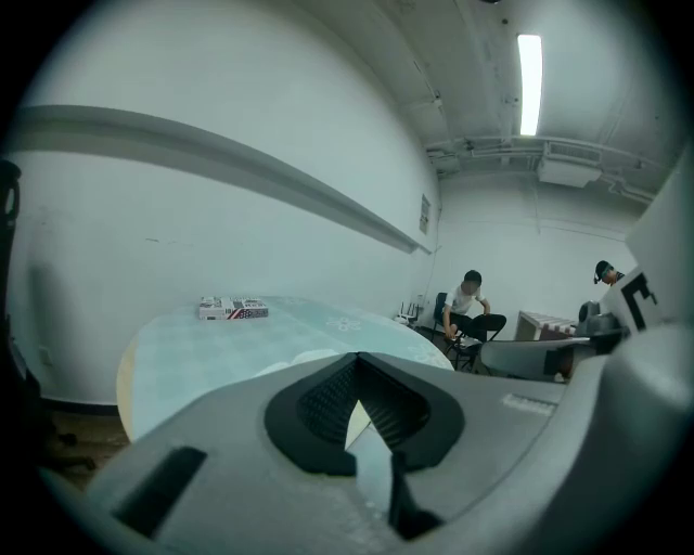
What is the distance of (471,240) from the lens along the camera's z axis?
234.6 centimetres

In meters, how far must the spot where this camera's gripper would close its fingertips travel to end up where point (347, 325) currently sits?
0.575

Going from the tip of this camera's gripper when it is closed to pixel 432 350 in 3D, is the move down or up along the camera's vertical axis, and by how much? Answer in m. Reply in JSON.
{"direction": "down", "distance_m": 0.214}

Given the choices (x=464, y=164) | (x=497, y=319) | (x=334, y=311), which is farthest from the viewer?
(x=464, y=164)

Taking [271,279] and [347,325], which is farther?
[271,279]

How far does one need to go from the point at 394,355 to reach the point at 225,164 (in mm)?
1153

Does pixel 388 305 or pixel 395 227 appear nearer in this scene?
pixel 395 227

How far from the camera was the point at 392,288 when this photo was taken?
2.023 m

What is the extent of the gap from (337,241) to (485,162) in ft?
9.855

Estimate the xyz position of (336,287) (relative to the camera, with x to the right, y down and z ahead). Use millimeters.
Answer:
(-102, 101, 1326)

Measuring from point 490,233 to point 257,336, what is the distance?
10.520 ft

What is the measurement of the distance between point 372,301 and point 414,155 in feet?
6.522

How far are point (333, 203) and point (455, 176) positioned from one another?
9.234 ft

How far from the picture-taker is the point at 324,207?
1150 mm

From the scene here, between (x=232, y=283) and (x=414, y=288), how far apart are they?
2420mm

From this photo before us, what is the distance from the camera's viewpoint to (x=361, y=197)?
1189 mm

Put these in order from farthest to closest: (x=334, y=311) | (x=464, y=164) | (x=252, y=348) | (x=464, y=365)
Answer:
1. (x=464, y=164)
2. (x=464, y=365)
3. (x=334, y=311)
4. (x=252, y=348)

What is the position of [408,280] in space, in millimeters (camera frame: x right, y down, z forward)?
(881, 71, 2361)

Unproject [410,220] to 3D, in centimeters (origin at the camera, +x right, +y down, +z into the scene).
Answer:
(74.3, -66.7, 186.5)

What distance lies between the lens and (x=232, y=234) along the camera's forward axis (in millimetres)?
736

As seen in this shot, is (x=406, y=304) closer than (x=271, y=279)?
No

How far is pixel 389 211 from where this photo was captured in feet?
4.944

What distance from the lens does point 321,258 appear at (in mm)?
1183

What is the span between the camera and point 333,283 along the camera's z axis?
1.299 meters

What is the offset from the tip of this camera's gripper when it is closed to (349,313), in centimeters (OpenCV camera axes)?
(-0.5, 14.5, 71.9)

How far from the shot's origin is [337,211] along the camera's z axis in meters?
1.242

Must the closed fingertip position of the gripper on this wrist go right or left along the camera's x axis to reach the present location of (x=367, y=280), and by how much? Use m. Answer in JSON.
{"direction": "right", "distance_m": 0.170}
